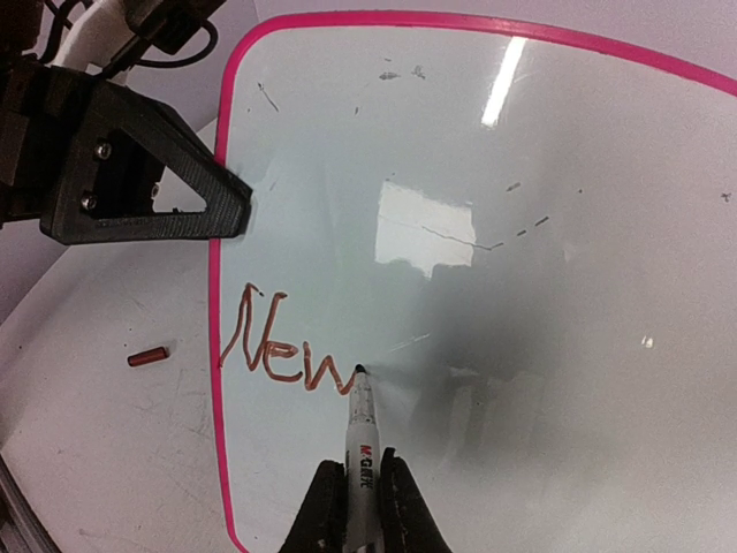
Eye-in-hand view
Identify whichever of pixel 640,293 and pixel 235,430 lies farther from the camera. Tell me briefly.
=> My answer is pixel 235,430.
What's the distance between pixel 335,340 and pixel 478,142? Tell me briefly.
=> Roughly 8.7 cm in a straight line.
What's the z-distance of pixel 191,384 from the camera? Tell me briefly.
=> Around 32.8 cm.
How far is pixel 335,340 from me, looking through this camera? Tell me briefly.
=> It's 14.8 cm away.
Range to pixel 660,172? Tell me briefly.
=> Somewhere near 9.8 cm.
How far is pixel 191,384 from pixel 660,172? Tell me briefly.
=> It's about 36.1 cm.
